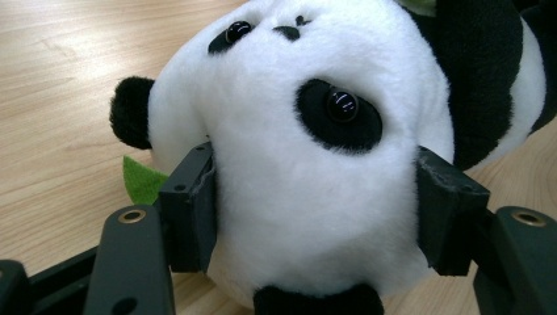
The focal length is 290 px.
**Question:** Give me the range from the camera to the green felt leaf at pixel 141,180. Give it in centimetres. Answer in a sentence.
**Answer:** The depth is 12.0 cm.

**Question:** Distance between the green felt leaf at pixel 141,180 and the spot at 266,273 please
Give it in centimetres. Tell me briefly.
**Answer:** 7.0 cm or so.

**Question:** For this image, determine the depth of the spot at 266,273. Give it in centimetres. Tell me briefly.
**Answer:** Approximately 8.3 cm.

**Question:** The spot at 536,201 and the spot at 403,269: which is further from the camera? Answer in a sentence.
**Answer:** The more distant is the spot at 536,201.

